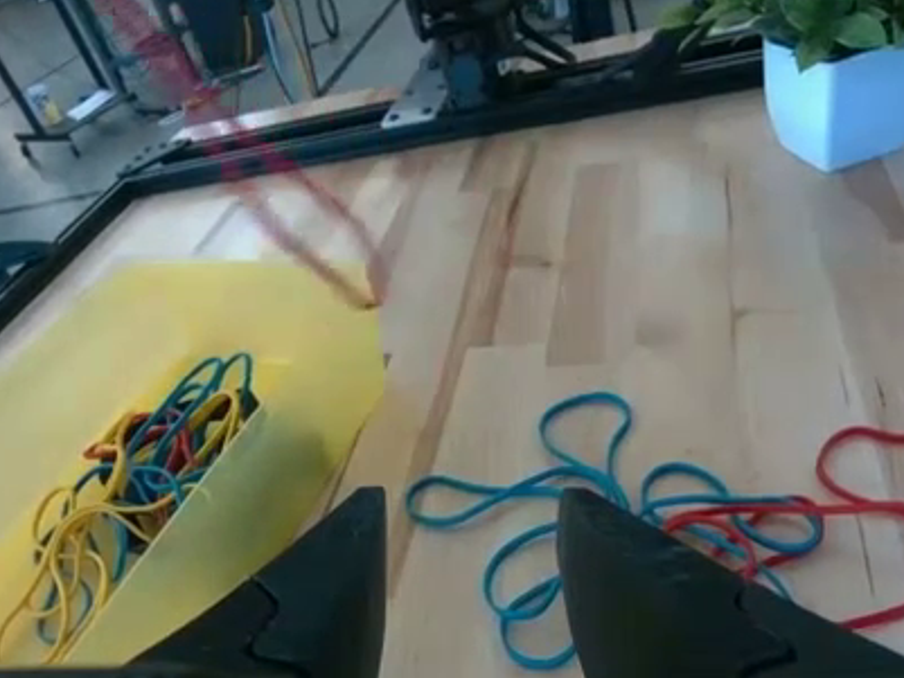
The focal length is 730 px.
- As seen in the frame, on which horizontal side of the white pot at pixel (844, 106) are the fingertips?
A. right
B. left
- B.
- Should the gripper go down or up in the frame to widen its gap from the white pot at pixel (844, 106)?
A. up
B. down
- B.
